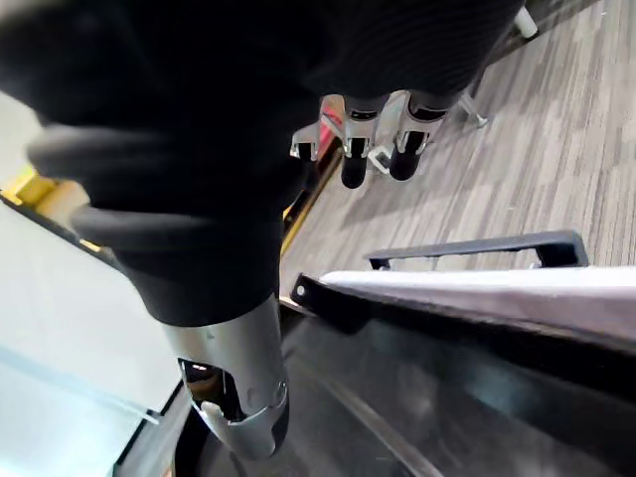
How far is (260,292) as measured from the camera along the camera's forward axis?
71 mm

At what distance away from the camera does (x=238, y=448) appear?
0.304ft

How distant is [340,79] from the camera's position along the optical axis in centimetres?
6.5

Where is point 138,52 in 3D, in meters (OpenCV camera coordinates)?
(-0.023, -0.026, 0.039)

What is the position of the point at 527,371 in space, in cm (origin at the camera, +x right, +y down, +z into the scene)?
(10.4, 5.9, 14.2)

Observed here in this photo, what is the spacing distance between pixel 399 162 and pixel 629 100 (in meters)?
1.041

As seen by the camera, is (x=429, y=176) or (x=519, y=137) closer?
(x=519, y=137)

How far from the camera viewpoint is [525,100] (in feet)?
3.581

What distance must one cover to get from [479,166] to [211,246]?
123.2cm

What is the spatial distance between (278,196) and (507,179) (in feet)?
3.583

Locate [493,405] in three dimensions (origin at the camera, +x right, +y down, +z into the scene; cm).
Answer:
(8.7, 7.6, 14.2)

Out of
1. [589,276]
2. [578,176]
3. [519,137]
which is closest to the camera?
[589,276]

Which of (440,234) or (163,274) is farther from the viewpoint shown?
(440,234)

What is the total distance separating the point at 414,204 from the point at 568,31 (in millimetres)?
859

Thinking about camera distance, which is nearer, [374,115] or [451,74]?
[451,74]

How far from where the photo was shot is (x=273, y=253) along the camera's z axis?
70 millimetres

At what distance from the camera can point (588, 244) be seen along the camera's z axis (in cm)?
64.8

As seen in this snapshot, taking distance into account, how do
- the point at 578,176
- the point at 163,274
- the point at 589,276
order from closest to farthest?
the point at 163,274 < the point at 589,276 < the point at 578,176

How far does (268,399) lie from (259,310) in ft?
0.109

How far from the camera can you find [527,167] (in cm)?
90.2

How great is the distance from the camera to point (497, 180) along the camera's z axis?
3.189 feet

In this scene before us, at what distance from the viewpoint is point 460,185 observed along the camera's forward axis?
110.0 cm

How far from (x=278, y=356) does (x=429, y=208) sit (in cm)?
119.5
